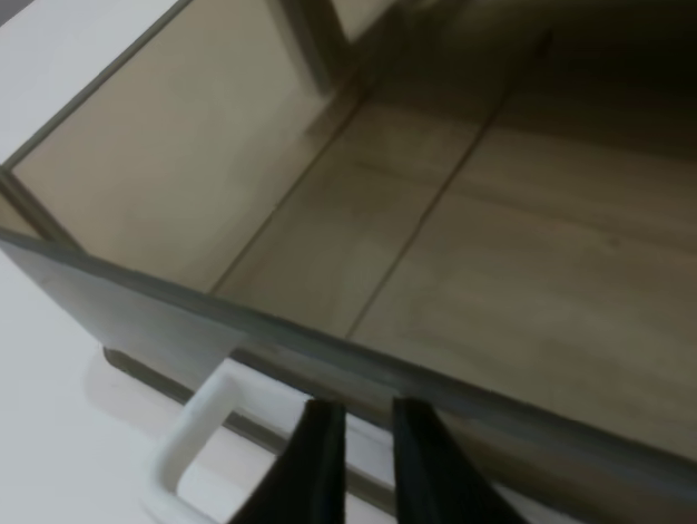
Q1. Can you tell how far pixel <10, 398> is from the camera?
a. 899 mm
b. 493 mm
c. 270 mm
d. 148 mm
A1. c

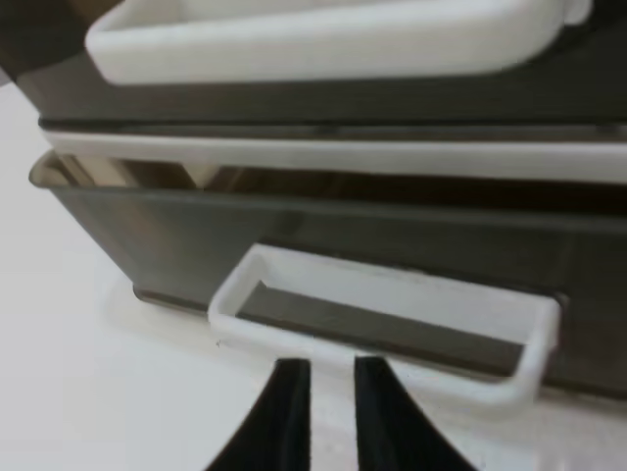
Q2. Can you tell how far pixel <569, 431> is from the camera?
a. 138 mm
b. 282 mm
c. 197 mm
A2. c

